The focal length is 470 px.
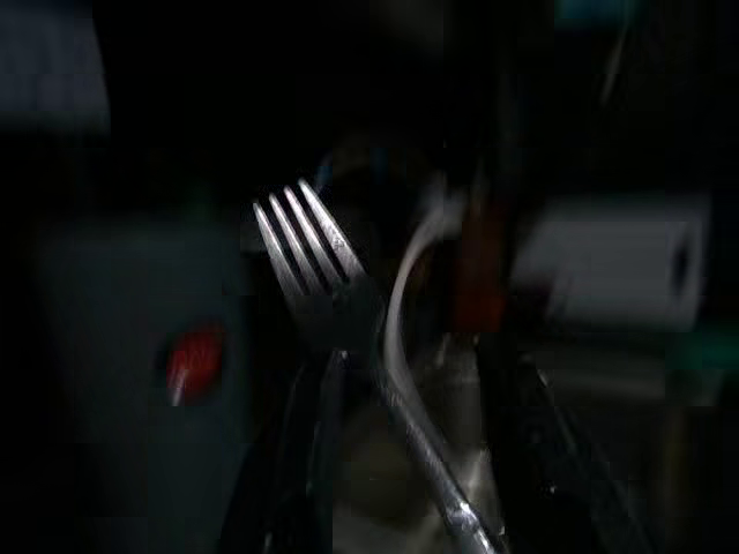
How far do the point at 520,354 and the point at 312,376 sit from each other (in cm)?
4.2

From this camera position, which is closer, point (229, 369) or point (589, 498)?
point (589, 498)

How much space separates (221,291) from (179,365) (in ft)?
0.17

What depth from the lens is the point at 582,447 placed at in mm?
73

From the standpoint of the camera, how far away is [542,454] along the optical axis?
2.79 inches

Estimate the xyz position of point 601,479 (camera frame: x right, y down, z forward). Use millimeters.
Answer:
(33, 30, 68)

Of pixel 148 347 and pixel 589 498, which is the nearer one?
pixel 589 498

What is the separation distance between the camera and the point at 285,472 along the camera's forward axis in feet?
0.23

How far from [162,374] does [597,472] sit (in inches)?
10.44

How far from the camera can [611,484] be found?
0.07 m

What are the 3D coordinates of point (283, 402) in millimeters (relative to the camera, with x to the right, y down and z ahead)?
(-17, 25, 91)

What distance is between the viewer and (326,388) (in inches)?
3.51

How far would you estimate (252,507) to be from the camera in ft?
0.22

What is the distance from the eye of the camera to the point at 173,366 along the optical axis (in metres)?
0.28

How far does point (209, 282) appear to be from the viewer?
11.54 inches
